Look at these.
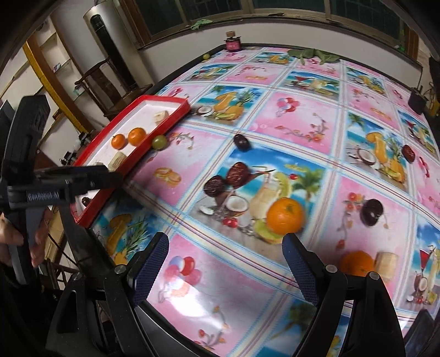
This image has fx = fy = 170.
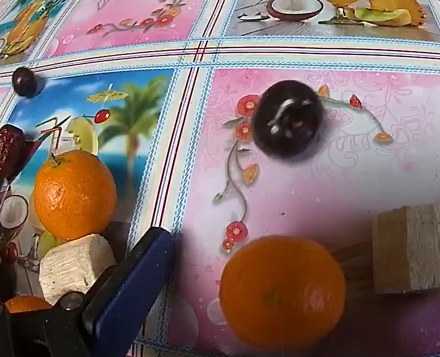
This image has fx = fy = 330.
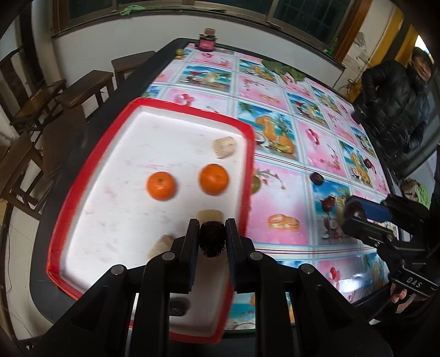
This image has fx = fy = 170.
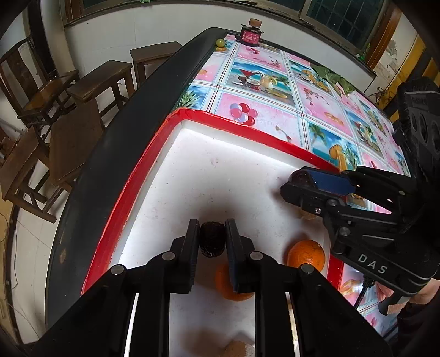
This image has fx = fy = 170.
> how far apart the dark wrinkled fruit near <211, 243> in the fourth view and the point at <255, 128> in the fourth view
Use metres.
It comes to 0.158 m.
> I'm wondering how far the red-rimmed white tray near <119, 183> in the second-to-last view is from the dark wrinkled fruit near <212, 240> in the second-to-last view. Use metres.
About 0.152 m.
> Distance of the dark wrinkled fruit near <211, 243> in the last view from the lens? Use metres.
About 0.111 m from the camera.
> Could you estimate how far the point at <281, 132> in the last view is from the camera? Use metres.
The point at <281, 132> in the last view sits about 0.212 m away.
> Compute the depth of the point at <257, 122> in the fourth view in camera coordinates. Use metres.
Approximately 0.212 m.
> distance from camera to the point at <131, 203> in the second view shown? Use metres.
About 0.139 m from the camera.
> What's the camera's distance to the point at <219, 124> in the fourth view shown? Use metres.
0.170 m from the camera.
